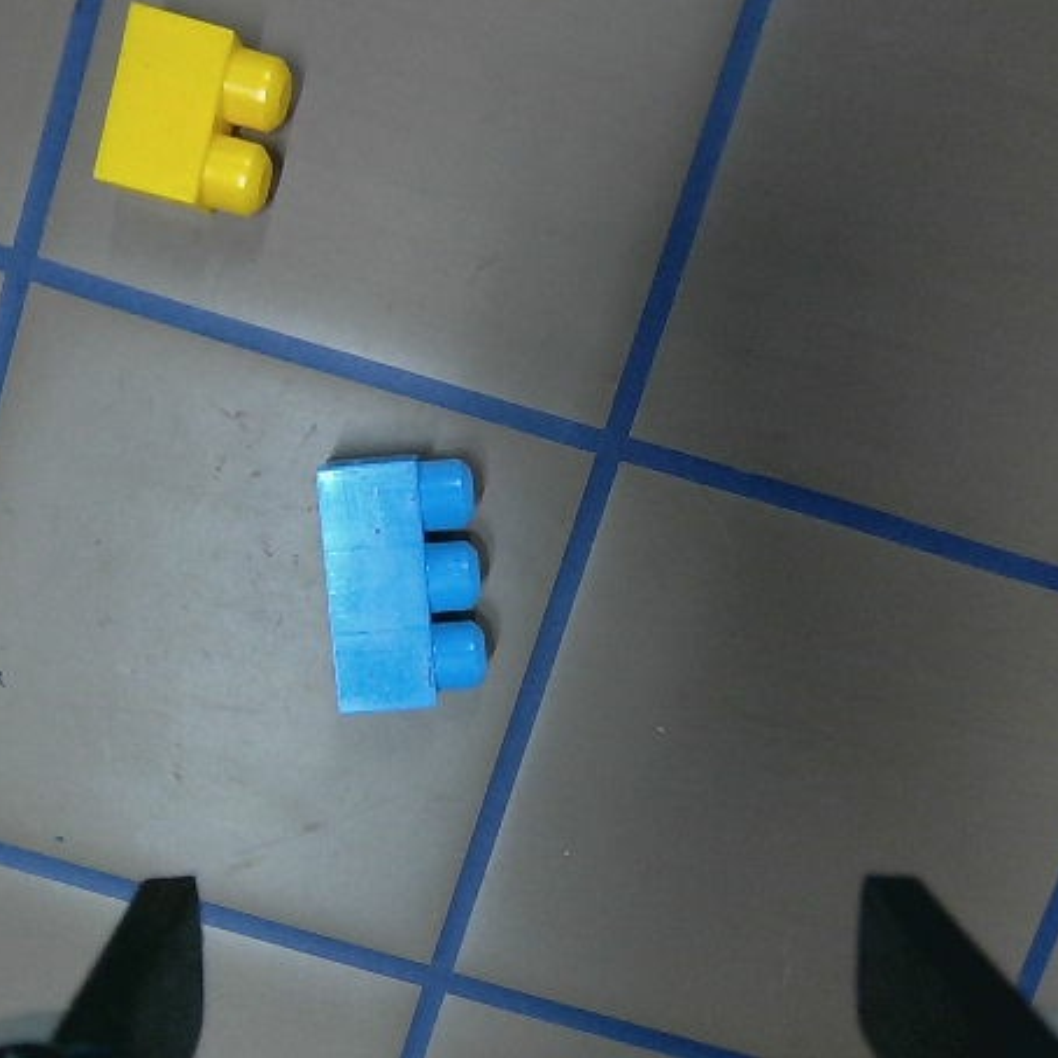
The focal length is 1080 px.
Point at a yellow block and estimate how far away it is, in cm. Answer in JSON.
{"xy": [192, 82], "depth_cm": 38.1}
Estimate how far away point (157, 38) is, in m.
0.379
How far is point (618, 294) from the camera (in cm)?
42.0
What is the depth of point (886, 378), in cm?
42.3
